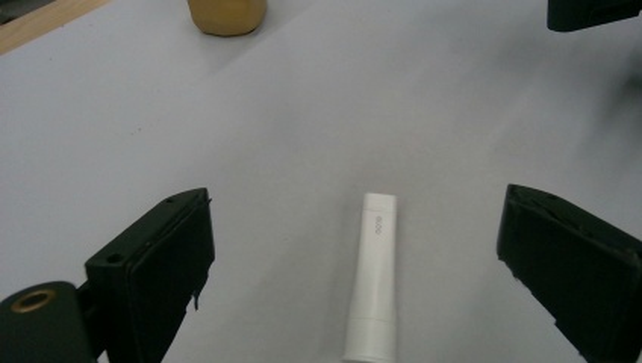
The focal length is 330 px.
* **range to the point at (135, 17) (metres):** 0.325
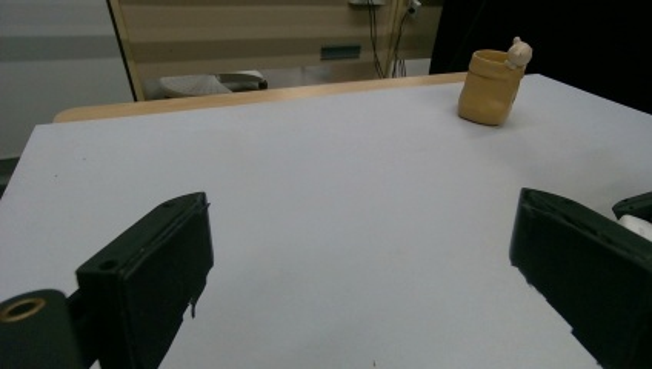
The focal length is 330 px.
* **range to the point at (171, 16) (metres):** 1.217
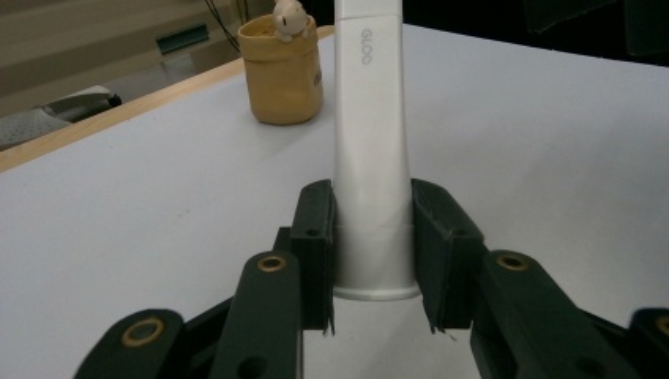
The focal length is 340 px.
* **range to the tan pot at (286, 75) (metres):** 0.288
